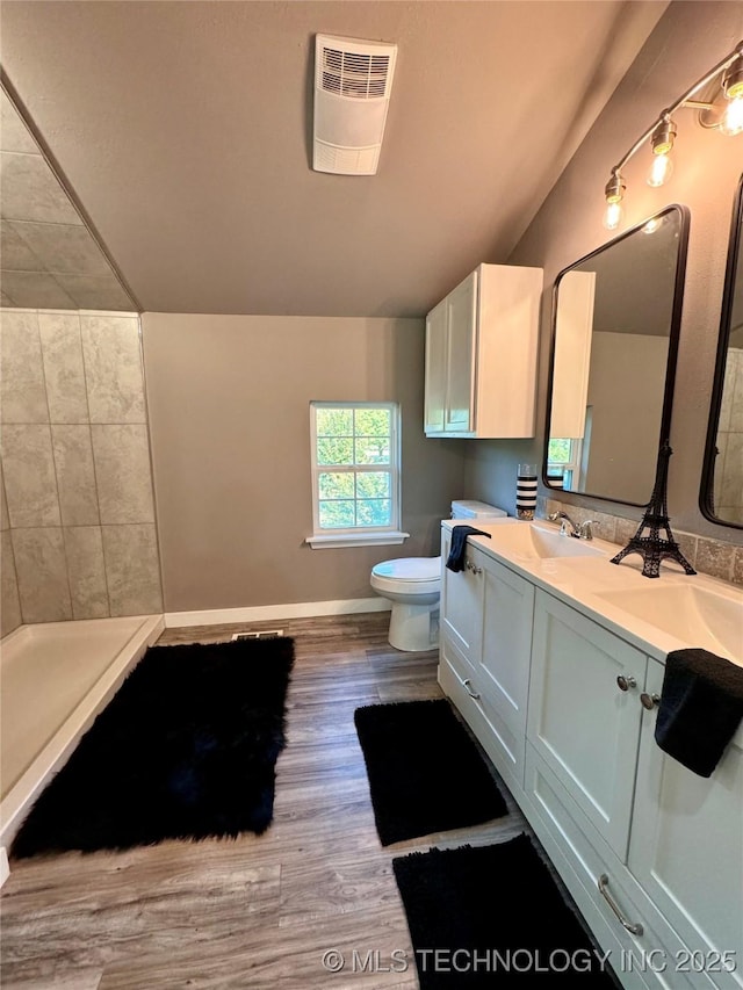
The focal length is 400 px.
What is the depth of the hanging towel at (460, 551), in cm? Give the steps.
Opposite edges: (477, 528), (446, 568)
Real span ≈ 22.2 cm
Span in pixels = √((477 - 446)² + (568 - 528)²) = 51 px
Distance from the camera = focal length · real span / span in pixels = 400 · 22.2 / 51 = 174.1 cm
